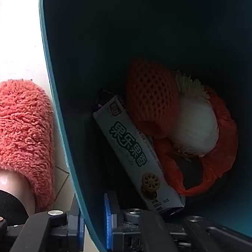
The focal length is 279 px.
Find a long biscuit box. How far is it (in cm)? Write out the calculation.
Location: (139, 156)
Endpoints: (103, 105), (170, 209)
Apparent size = sqrt((170 - 103)^2 + (209 - 105)^2) = 124 px
True size ≈ 16.3 cm
Depth = focal length * true size / apparent size = 279 * 16.3 / 124 = 36.7 cm
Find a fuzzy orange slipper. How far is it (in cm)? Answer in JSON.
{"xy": [13, 137], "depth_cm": 35.7}
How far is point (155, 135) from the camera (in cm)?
35.3
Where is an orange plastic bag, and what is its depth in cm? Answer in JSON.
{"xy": [219, 145], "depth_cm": 37.0}
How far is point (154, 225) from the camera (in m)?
0.092
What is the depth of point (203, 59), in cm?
33.6
